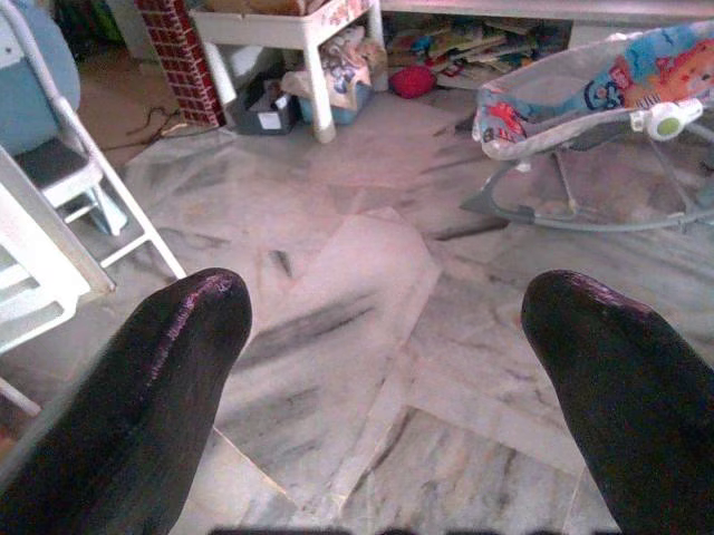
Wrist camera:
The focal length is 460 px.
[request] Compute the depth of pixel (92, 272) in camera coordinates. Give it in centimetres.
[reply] 78.4 cm
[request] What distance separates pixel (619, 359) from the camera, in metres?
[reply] 0.072 m
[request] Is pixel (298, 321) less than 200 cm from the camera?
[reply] yes
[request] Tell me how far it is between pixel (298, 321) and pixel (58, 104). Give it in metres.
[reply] 0.625 m
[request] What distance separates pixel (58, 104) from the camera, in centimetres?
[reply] 84.6 cm
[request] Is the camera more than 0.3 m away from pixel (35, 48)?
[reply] yes
